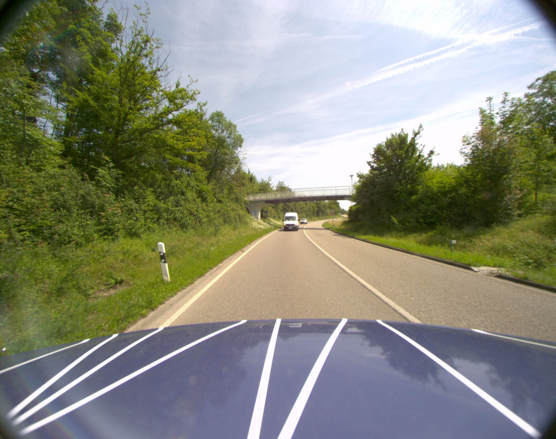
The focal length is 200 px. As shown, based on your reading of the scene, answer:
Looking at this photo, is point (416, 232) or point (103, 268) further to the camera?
point (416, 232)

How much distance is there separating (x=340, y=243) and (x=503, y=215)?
7.91 m

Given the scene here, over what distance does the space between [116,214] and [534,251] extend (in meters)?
14.8

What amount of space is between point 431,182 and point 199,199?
57.7ft

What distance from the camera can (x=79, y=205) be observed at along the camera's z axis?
20.1 feet

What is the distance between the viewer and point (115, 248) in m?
6.74

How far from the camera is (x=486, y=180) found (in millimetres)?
11192

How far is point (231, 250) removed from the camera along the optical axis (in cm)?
958

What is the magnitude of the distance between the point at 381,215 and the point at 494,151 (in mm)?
10941

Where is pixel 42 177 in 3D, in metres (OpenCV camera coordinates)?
(-6.95, -1.30, 5.72)

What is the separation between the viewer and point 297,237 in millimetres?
17494

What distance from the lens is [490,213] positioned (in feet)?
33.2

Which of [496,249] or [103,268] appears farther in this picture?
[496,249]

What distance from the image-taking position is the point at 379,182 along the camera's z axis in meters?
20.7

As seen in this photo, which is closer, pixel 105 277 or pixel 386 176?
pixel 105 277

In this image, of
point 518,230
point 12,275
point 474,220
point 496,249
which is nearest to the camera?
point 12,275

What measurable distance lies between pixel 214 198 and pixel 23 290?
53.9 feet

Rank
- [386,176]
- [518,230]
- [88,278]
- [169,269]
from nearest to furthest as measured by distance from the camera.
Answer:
[88,278] → [169,269] → [518,230] → [386,176]

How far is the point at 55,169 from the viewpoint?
6.28 meters

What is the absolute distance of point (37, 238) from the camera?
4925 mm

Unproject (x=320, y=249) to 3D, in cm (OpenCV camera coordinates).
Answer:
(213, 146, 1015)

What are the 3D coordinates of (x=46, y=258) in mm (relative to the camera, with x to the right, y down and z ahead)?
(-5592, 886, 4699)

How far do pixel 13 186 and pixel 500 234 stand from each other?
1706cm
